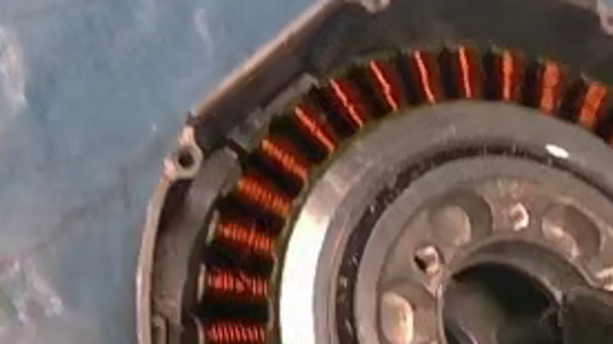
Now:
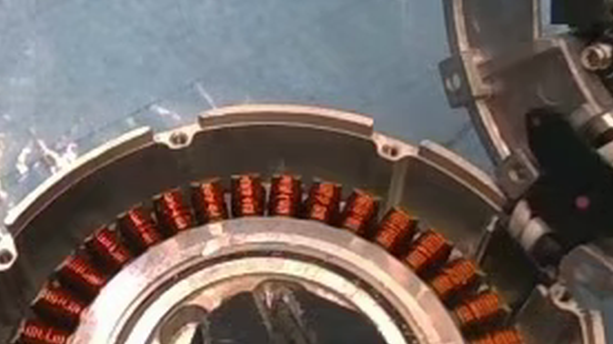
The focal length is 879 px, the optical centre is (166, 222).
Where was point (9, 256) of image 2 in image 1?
moved
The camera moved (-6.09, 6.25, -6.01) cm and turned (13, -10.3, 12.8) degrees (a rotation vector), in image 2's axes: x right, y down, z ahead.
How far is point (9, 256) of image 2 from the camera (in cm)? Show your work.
Match in image 1: it moved, so can't triangulate
Depth by eye ≈ 13.6 cm
